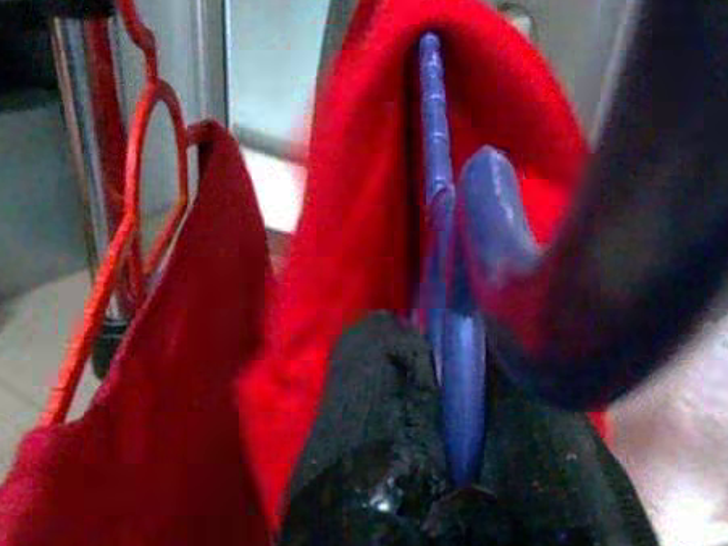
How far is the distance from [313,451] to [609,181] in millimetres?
39

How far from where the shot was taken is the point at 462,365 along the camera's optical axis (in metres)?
0.074

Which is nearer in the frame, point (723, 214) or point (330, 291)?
point (723, 214)

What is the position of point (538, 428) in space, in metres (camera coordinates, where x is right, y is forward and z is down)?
(0.018, 0.066, 0.016)

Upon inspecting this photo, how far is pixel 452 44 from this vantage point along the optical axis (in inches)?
5.36

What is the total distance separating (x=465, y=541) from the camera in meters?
0.061

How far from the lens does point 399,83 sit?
129 millimetres

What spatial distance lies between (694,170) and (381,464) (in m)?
0.038

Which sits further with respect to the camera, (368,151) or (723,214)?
(368,151)

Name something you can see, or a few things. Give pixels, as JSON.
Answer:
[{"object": "blue hanger", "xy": [446, 299]}]

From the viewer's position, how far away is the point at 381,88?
0.127m

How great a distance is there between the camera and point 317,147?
127 mm

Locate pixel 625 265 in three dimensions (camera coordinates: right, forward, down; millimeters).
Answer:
(24, 59, -1)

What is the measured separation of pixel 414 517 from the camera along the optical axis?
5.9 centimetres

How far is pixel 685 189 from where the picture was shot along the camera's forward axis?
5.6 cm

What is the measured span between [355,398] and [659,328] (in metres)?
0.030

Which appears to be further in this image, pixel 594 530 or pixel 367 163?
pixel 367 163
